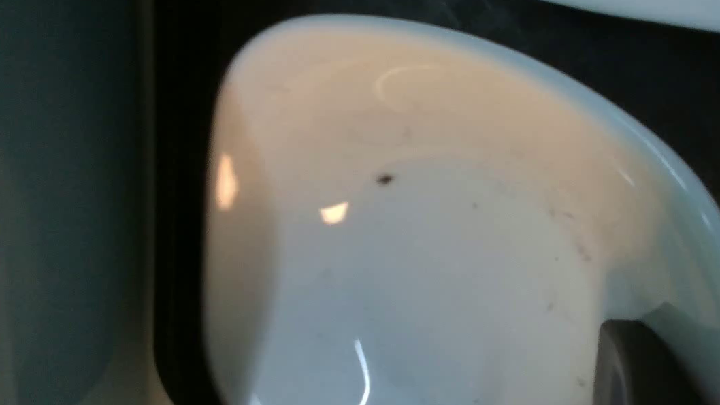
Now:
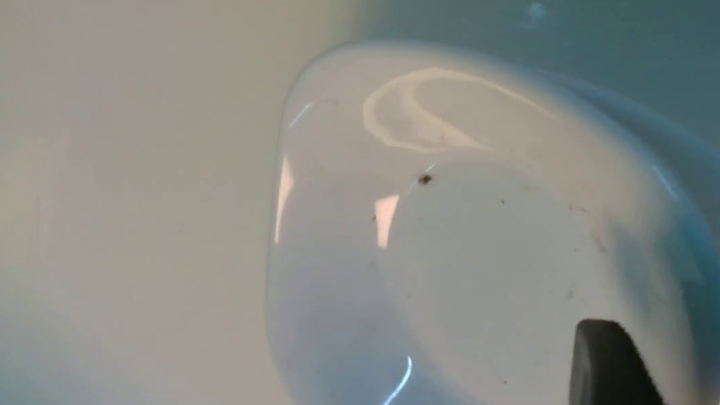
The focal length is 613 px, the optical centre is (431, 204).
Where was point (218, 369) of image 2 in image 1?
out of view
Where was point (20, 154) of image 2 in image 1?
out of view
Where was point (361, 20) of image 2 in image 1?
out of view
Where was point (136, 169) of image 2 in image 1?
out of view
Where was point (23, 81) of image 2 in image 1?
out of view
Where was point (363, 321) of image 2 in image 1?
out of view
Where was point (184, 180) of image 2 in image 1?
out of view
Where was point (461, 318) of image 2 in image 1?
out of view
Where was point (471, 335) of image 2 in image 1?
out of view
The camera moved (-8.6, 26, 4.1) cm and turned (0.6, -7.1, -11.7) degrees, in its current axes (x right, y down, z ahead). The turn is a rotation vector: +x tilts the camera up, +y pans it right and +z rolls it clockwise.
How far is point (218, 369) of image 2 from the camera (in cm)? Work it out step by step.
In image 1: out of view, so can't triangulate
Depth ≈ 24.1 cm
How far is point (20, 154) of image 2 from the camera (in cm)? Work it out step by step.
In image 1: out of view, so can't triangulate
Depth ≈ 25.4 cm
